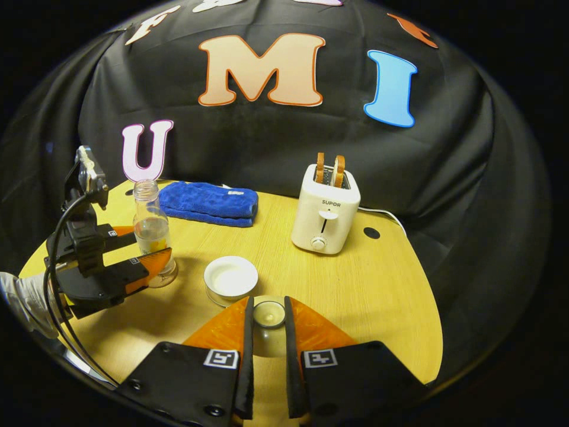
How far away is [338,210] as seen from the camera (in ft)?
1.200

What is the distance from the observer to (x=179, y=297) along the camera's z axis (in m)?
0.280

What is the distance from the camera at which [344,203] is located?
0.357 m

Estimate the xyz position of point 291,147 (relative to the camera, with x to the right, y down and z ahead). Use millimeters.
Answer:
(27, -241, 579)

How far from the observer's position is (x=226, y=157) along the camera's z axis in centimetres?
64.0

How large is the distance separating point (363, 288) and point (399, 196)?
38.9cm

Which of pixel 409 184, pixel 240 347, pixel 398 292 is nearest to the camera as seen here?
pixel 240 347

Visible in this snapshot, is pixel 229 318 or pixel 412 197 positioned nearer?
pixel 229 318

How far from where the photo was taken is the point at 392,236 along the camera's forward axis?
537mm

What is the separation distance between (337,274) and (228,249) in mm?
254

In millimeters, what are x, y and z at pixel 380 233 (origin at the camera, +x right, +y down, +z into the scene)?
(307, 69, 547)

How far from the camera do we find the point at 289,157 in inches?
23.69

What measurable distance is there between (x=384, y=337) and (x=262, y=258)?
320mm

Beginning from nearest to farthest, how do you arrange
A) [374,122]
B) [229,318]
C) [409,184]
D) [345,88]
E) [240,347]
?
[240,347], [229,318], [345,88], [374,122], [409,184]

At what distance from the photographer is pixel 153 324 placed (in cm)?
21.2

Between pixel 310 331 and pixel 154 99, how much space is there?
2.976ft

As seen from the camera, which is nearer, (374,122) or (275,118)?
(374,122)

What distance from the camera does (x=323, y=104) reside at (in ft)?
1.539

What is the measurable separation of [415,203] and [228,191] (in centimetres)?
65.6

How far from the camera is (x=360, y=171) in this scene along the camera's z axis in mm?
558

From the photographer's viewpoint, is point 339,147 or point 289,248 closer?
point 289,248

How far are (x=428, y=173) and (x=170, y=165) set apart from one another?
993 millimetres

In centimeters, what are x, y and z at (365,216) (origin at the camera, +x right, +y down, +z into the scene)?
(29.1, 0.9, 63.5)
